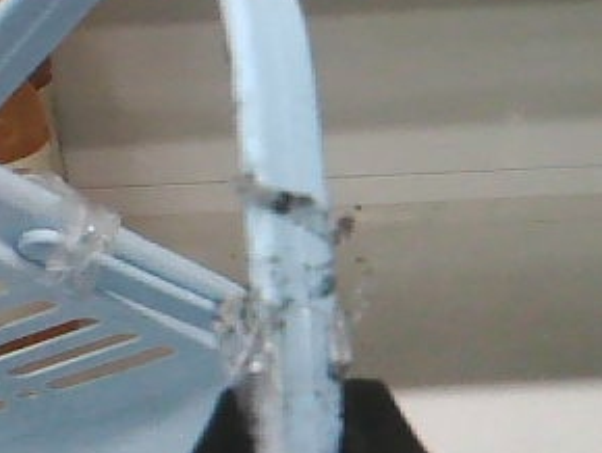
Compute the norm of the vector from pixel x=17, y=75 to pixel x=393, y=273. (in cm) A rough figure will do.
42
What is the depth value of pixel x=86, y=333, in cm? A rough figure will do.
24
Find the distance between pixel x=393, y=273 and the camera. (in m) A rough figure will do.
0.56
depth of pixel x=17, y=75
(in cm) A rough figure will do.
16
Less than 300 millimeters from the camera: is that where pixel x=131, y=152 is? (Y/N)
N.
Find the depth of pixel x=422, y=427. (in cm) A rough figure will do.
44
